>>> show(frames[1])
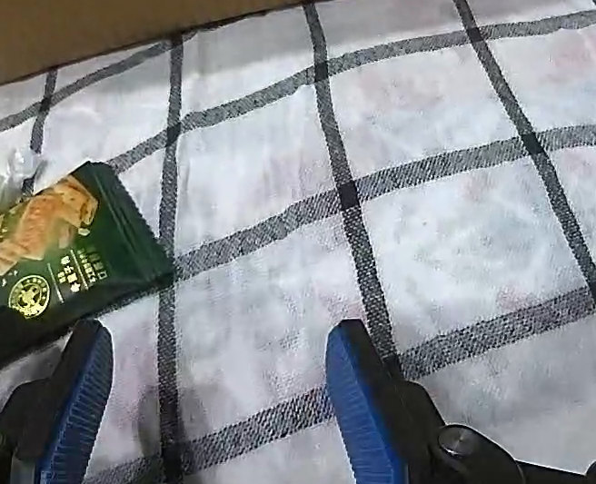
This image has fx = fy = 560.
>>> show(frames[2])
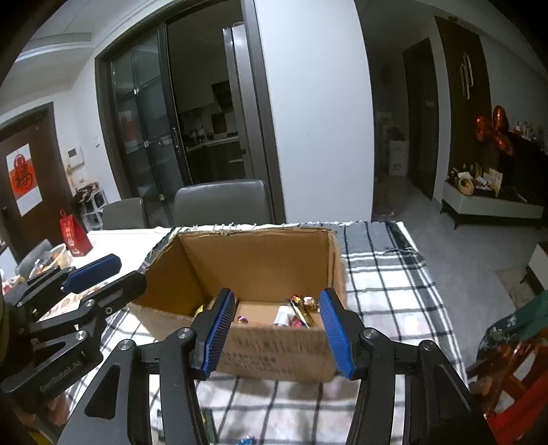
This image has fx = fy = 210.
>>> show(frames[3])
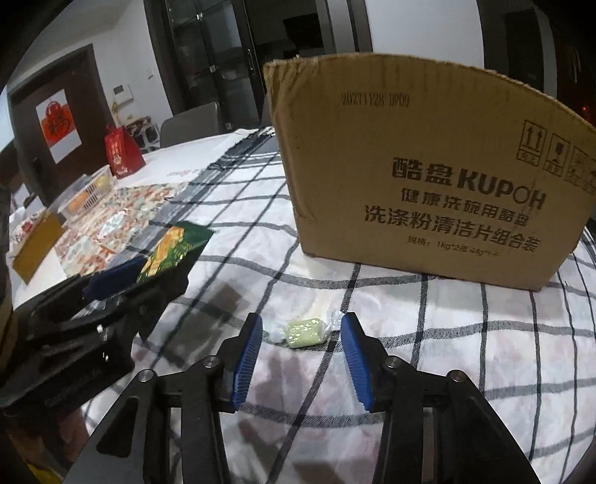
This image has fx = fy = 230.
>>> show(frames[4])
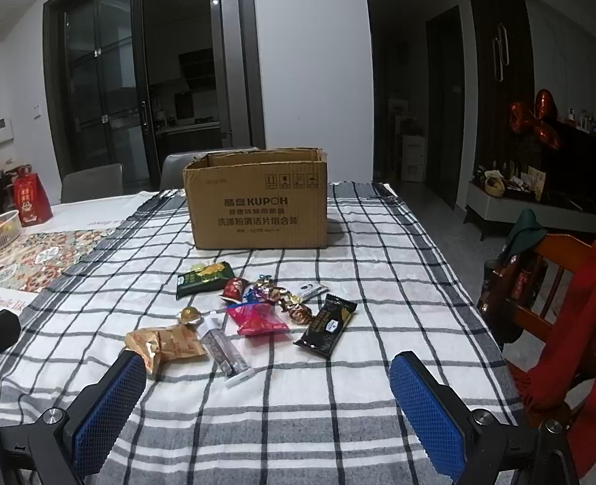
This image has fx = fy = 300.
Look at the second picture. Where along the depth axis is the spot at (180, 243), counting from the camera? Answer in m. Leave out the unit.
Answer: 0.310
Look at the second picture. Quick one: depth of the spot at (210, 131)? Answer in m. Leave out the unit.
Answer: 3.431
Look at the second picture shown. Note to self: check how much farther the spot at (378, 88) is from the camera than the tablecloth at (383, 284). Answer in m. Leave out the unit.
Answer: 2.101
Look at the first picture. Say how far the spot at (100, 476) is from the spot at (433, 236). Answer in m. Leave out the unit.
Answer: 0.111
